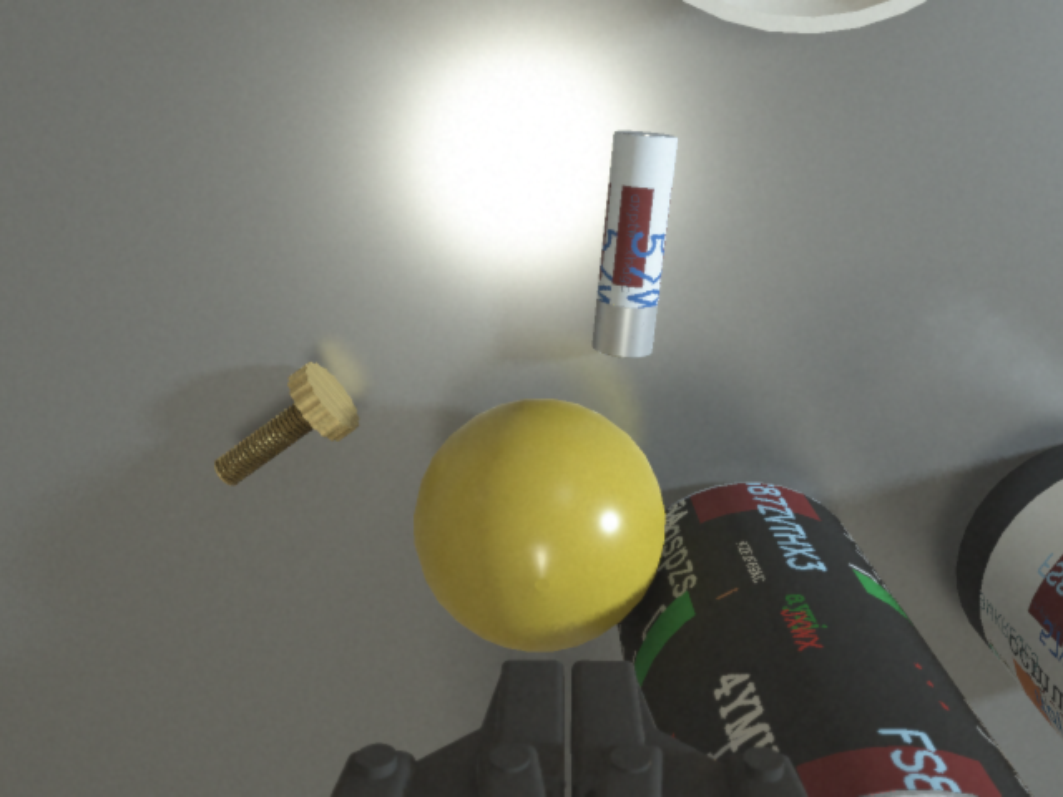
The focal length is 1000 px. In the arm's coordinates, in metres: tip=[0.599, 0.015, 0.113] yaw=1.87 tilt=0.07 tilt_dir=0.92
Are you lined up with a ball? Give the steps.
Ball: at (538, 525)
Spot straight below the gripper: (552, 505)
Gap right in the image ≈ -0.002 m
Gap up in the image ≈ -0.004 m
Image right, in the arm's axes = (cos(yaw), sin(yaw)) = (cos(1.87), sin(1.87)) = (-0.295, 0.956)
Image up, in the arm's axes = (-sin(yaw), cos(yaw)) = (-0.956, -0.295)
Move = gap right × image right + gap up × image up = -0.002 × (-0.295, 0.956) + (-0.004) × (-0.956, -0.295) = (0.004, -0.001) m
Goal = tip + move = (0.599, 0.015) + (0.004, -0.001) = (0.603, 0.014) m
Distance to move = √(0.004² + (-0.001)²) = 0.004 m
Lined up (within 0.02 m)? 0.004 < 0.02, so yes
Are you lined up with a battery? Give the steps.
Battery: at (633, 243)
Spot straight below the gripper: (552, 505)
Gap right in the image ≈ 0.019 m
Gap up in the image ≈ 0.045 m
Image right, in the arm's axes = (cos(yaw), sin(yaw)) = (cos(1.87), sin(1.87)) = (-0.295, 0.956)
Image up, in the arm's axes = (-sin(yaw), cos(yaw)) = (-0.956, -0.295)
Move = gap right × image right + gap up × image up = 0.019 × (-0.295, 0.956) + 0.045 × (-0.956, -0.295) = (-0.049, 0.005) m
Goal = tip + move = (0.599, 0.015) + (-0.049, 0.005) = (0.550, 0.020) m
Distance to move = √((-0.049)² + 0.005²) = 0.049 m
Lined up (within 0.02 m)? 0.049 ≥ 0.02, so no
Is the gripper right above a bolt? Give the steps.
Bolt: at (308, 414)
Spot straight below the gripper: (552, 505)
Gap right in the image ≈ -0.054 m
Gap up in the image ≈ 0.007 m
Image right, in the arm's axes = (cos(yaw), sin(yaw)) = (cos(1.87), sin(1.87)) = (-0.295, 0.956)
Image up, in the arm's axes = (-sin(yaw), cos(yaw)) = (-0.956, -0.295)
Move = gap right × image right + gap up × image up = -0.054 × (-0.295, 0.956) + 0.007 × (-0.956, -0.295) = (0.009, -0.054) m
Goal = tip + move = (0.599, 0.015) + (0.009, -0.054) = (0.608, -0.039) m
Distance to move = √(0.009² + (-0.054)²) = 0.055 m
Lined up (within 0.02 m)? 0.055 ≥ 0.02, so no
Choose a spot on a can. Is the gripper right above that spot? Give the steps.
Can: at (799, 655)
Spot straight below the gripper: (552, 505)
Gap right in the image ≈ 0.044 m
Gap up in the image ≈ -0.017 m
Image right, in the arm's axes = (cos(yaw), sin(yaw)) = (cos(1.87), sin(1.87)) = (-0.295, 0.956)
Image up, in the arm's axes = (-sin(yaw), cos(yaw)) = (-0.956, -0.295)
Move = gap right × image right + gap up × image up = 0.044 × (-0.295, 0.956) + (-0.017) × (-0.956, -0.295) = (0.003, 0.047) m
Goal = tip + move = (0.599, 0.015) + (0.003, 0.047) = (0.602, 0.062) m
Distance to move = √(0.003² + 0.047²) = 0.047 m
Lined up (within 0.02 m)? 0.047 ≥ 0.02, so no
